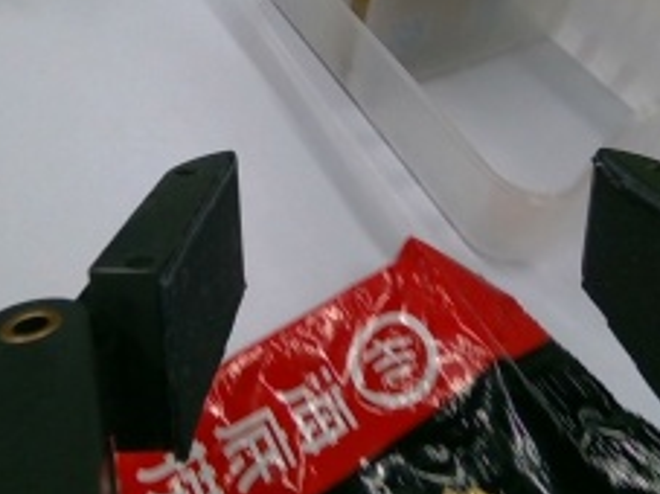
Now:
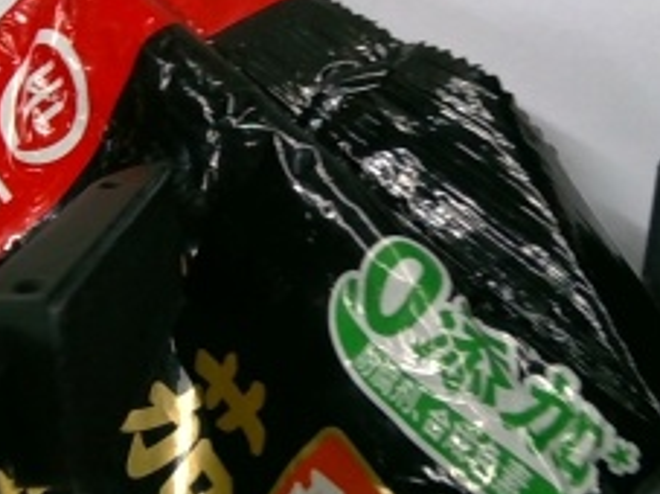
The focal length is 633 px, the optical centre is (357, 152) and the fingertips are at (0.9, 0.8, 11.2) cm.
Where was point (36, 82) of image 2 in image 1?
[387, 344]
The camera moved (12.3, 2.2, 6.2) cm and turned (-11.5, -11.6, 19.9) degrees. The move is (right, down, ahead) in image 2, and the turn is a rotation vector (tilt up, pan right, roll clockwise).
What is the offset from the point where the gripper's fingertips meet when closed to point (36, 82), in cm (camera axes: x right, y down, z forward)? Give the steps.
Match in image 1: (387, 344)
Lens distortion: small
Without the rotation = (387, 344) rotated by (11.5, 11.6, -19.9) degrees = (556, 175)
Parallax in x = 556 - 36 = 520 px
Pixels from centre = 556 - 357 = 199 px
Depth = (focal length · move right - pixels from centre · move ahead) / parallax = (633 · 12.3 - 199 · 6.2) / 520 = (7785.9 - 1233.8) / 520 = 6552.1 / 520 = 12.6 cm
Right of the camera = (x - centre x) · depth / focal length = (36 - 357) · 12.6 / 633 = -6.4 cm
Down from the camera = (y - centre y) · depth / focal length = (82 - 152) · 12.6 / 633 = -1.4 cm
Offset = (right, down, depth) - fingertips = (-6.4, -1.4, 12.6) - (0.9, 0.8, 11.2) = (-7.3, -2.2, 1.4) cm
Between the fingers? no
